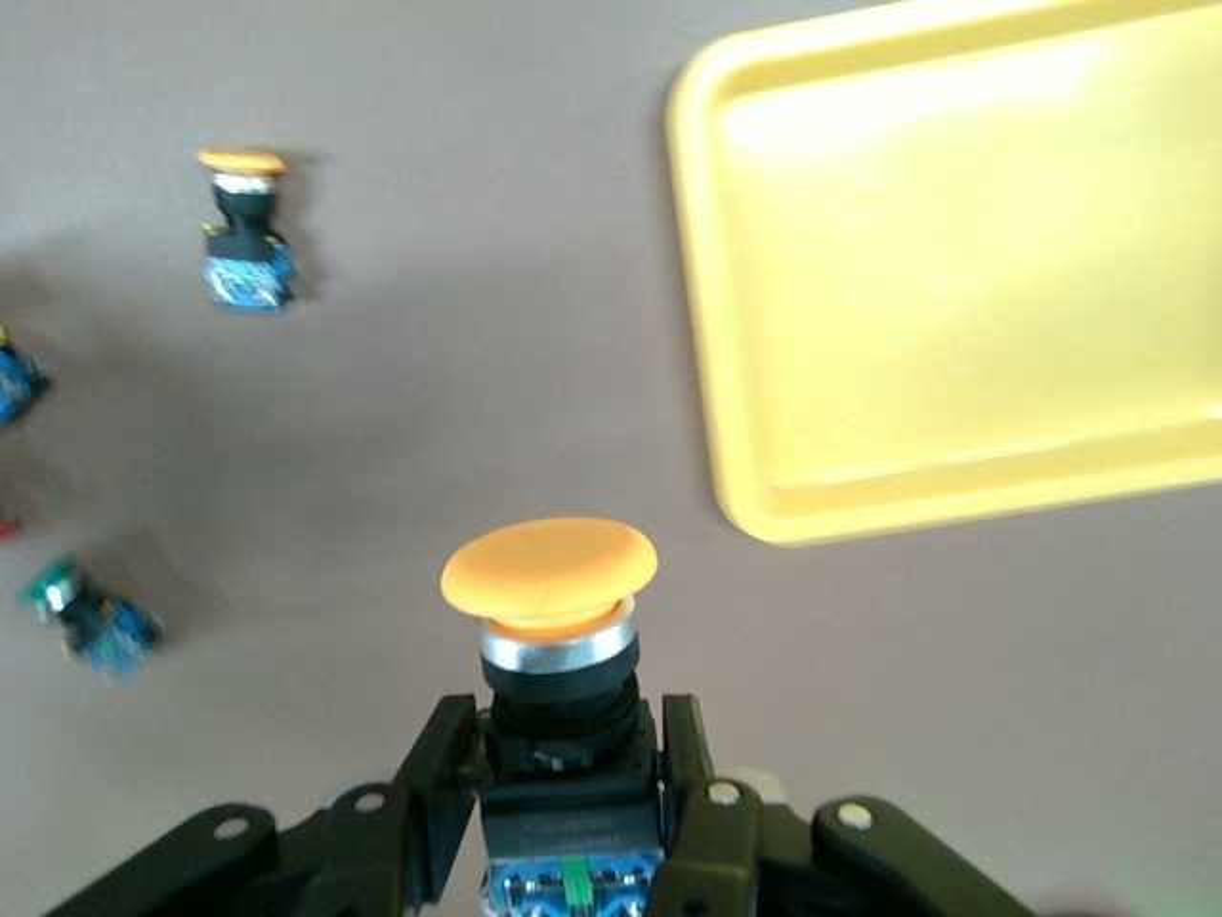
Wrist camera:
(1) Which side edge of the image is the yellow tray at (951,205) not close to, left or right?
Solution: left
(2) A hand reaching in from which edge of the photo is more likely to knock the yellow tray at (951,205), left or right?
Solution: right
